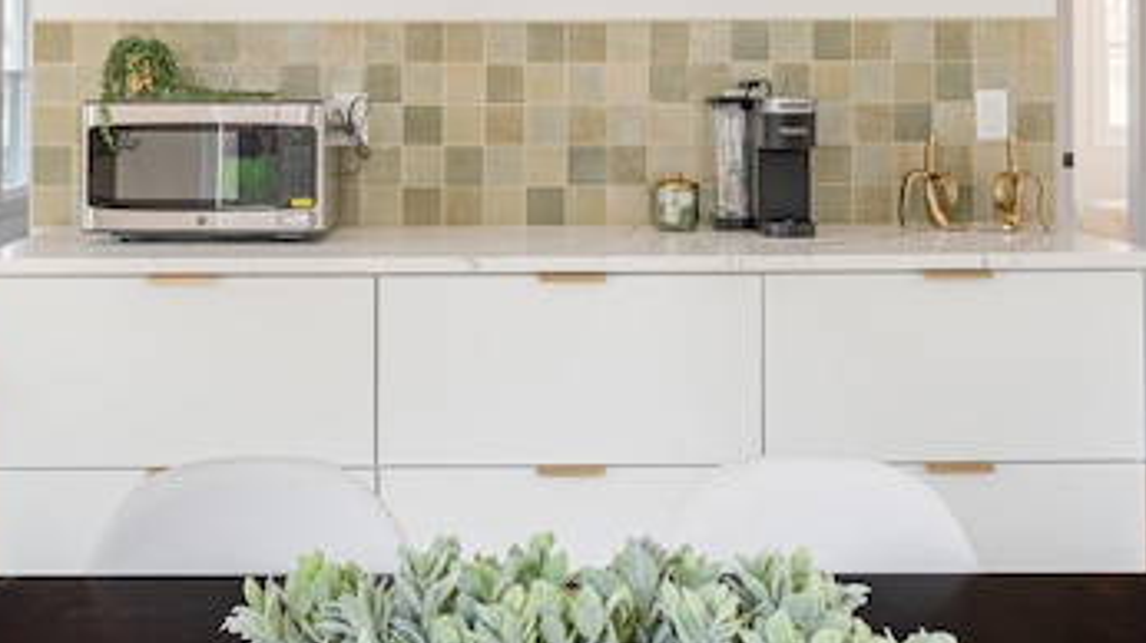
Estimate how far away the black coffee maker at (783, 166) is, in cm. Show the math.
Endpoints: (784, 97), (781, 234)
Physical size ≈ 30.3 cm
Apparent size = √((784 − 781)² + (234 − 97)²) = 137 px
Focal length ≈ 1430 px
Depth = focal length × physical size ÷ apparent size = 1430 × 30.3 ÷ 137 = 316.3 cm
